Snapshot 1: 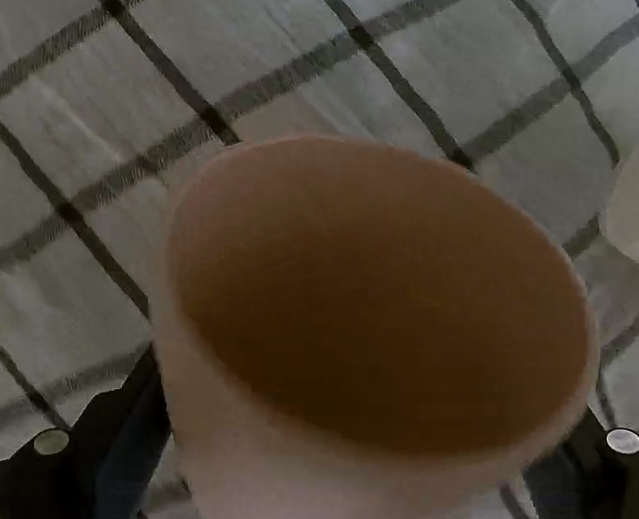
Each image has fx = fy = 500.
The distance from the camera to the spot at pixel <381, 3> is 6.1 inches.
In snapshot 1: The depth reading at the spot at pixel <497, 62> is 6.3 inches.
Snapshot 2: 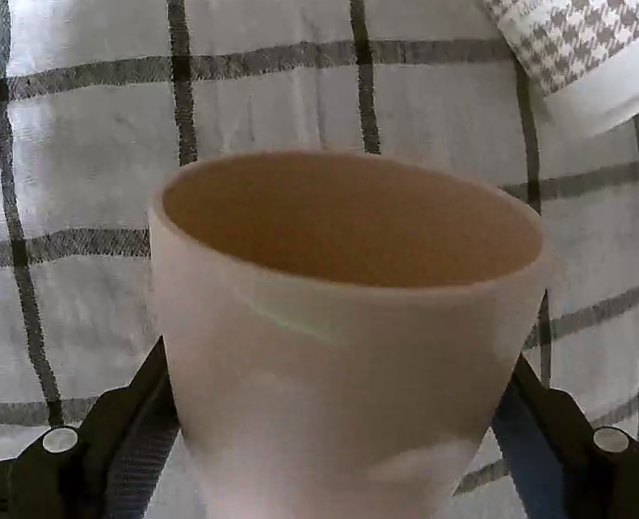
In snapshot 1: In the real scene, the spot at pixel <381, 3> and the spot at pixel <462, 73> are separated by 1.5 inches, point to point.
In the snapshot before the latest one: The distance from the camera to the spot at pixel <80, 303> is 6.1 inches.
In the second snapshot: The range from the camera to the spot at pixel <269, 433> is 2.9 inches.
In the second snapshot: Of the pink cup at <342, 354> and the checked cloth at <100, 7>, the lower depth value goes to the pink cup.
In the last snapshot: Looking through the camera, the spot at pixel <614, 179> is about 6.8 inches away.
